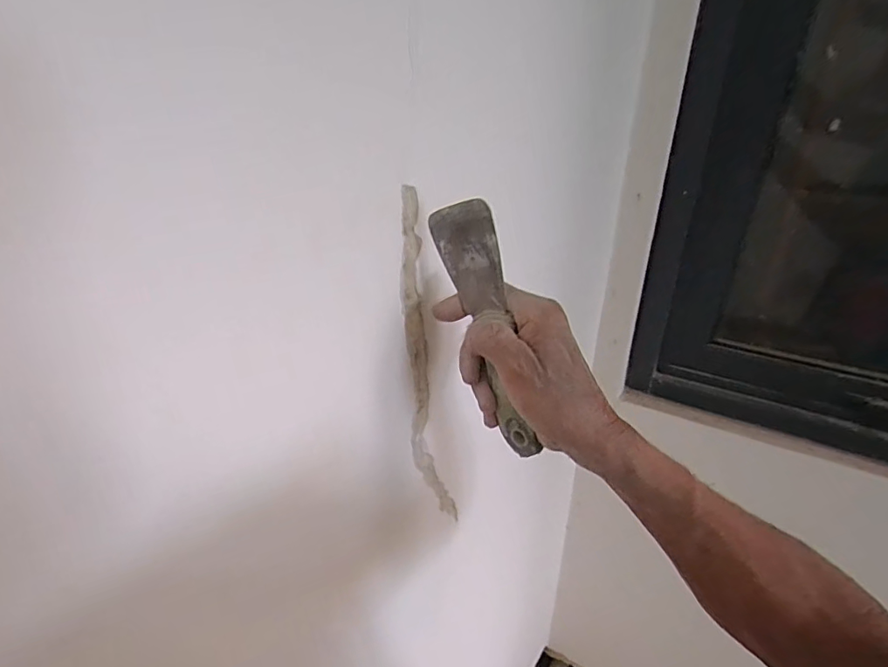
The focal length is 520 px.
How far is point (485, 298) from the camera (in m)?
0.352
